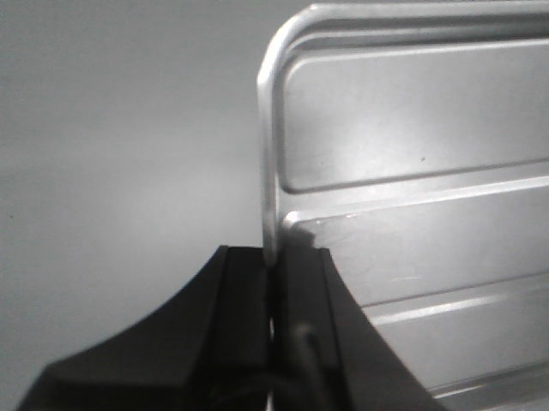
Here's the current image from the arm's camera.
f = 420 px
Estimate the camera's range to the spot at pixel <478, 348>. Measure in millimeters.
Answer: I'd estimate 172 mm.
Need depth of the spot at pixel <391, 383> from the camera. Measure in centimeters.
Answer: Depth: 6.4 cm.
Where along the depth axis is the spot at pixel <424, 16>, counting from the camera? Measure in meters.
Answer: Somewhere near 0.118 m.
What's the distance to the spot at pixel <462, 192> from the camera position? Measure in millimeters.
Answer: It's 142 mm away.
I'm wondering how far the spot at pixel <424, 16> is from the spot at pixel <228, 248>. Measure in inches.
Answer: Approximately 3.3 in.
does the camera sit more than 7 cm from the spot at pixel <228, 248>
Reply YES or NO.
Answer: YES.
